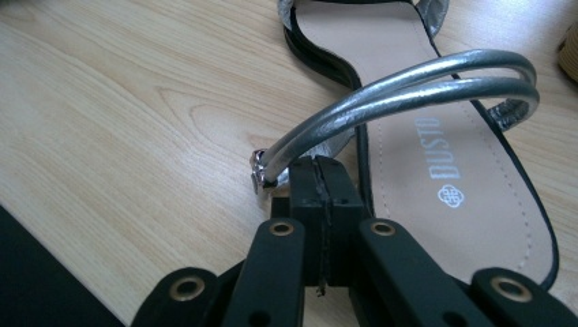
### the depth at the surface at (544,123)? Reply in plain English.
Seen from the camera, the surface at (544,123) lies at a depth of 0.16 m.

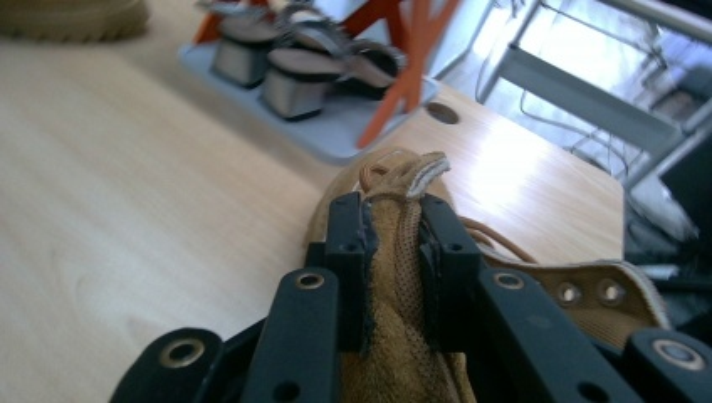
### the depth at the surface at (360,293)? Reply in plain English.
Seen from the camera, the surface at (360,293) lies at a depth of 0.08 m.

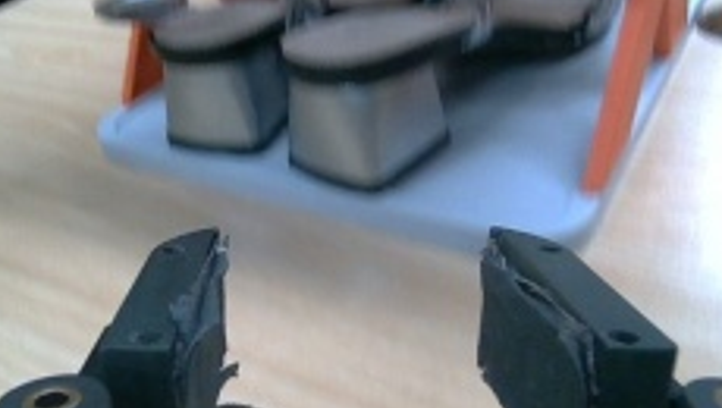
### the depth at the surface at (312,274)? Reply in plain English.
Seen from the camera, the surface at (312,274) lies at a depth of 0.25 m.

